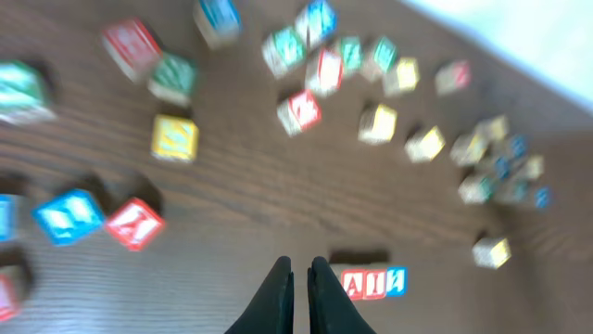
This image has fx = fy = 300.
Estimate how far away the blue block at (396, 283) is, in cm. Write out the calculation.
Actual span ≈ 3.2 cm
Edge pixels: (396, 267), (396, 296)
Apparent span = 296 - 267 = 29 px
Depth = focal length × actual span / apparent span = 300 × 3.2 / 29 = 33.1 cm
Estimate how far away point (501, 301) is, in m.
0.48
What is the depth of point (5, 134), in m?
0.22
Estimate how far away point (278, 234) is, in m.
0.32
